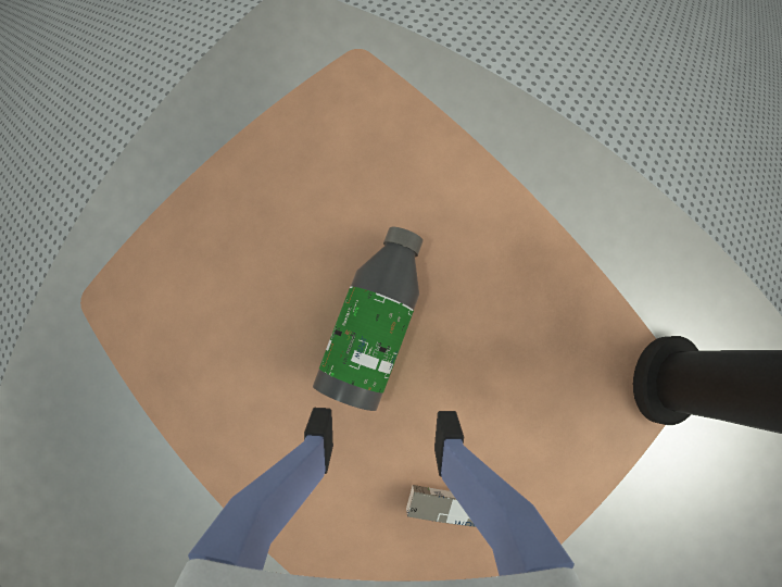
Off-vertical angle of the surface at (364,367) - 75°
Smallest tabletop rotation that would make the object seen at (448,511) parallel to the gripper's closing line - 12°
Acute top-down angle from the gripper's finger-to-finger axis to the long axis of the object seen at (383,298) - 71°
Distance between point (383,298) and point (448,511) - 7.4 inches
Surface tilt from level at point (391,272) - 26°
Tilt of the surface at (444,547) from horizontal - 0°
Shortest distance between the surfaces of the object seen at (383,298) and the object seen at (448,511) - 3.1 inches
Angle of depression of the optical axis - 82°
